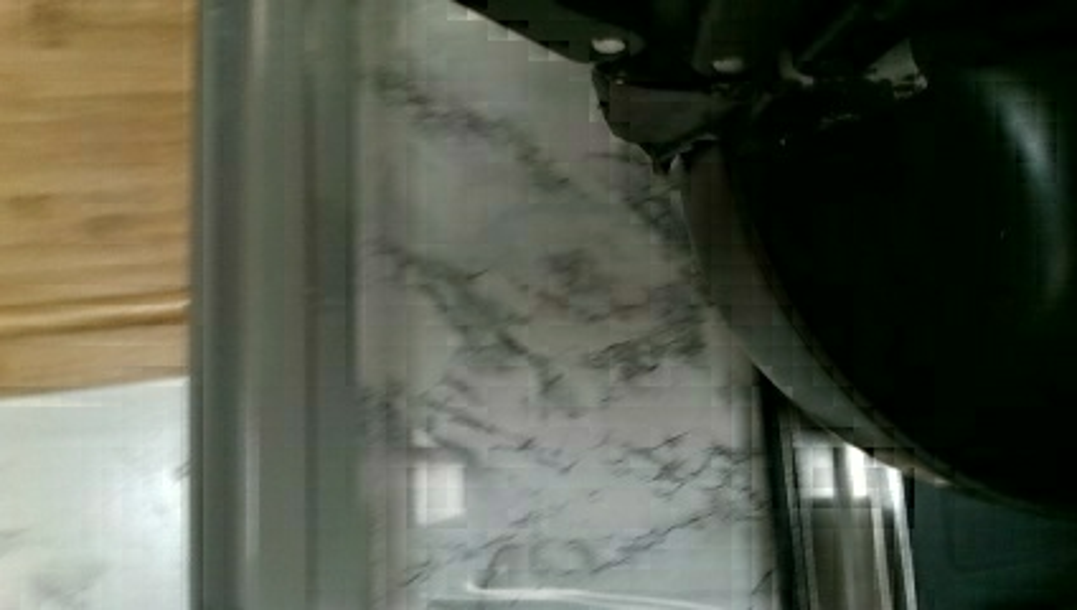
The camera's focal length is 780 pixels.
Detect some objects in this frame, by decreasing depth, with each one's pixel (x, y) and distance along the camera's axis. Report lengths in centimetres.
1. black stovetop: [969, 552], 26.0 cm
2. wooden cutting board: [95, 95], 23.0 cm

